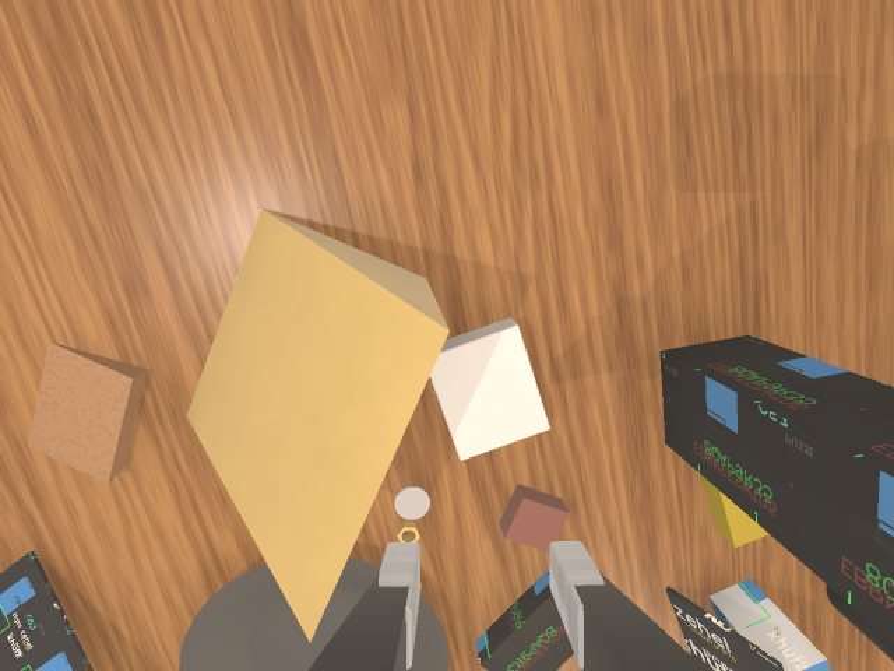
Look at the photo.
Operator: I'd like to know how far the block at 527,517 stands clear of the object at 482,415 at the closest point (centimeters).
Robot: 4.1 cm
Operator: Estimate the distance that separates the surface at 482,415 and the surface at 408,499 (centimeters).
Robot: 8.0 cm
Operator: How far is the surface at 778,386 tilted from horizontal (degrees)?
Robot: 90 degrees
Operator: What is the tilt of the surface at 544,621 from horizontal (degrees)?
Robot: 0 degrees
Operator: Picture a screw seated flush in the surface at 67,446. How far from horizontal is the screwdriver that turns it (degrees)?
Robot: 72 degrees
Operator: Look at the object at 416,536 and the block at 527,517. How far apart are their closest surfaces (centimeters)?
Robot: 5.3 cm
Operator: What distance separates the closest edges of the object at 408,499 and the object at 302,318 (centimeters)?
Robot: 3.8 cm
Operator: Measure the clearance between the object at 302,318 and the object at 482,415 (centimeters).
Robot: 1.4 cm
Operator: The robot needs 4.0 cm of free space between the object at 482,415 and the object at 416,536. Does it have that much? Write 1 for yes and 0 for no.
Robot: 1
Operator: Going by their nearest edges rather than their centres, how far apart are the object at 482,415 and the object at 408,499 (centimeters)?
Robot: 3.7 cm
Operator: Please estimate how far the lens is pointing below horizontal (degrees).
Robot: 75 degrees
